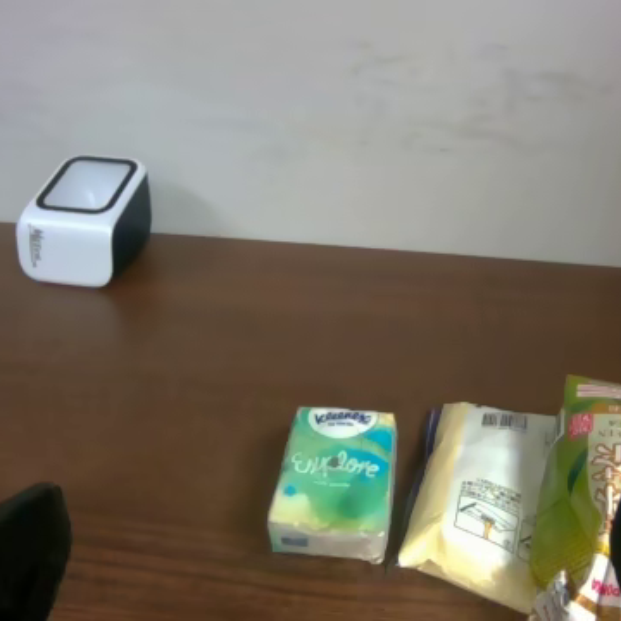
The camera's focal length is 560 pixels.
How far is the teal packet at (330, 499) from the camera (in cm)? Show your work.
Actual size ~ 7.3 cm
Opposite edges: (324, 555), (342, 409)
Size in the image = sqrt((342 - 324)**2 + (555 - 409)**2) = 147 px
Depth = focal length * actual size / size in the image = 560 * 7.3 / 147 = 27.8 cm
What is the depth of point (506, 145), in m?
0.571
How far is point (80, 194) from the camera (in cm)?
52.2
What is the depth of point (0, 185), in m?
0.620
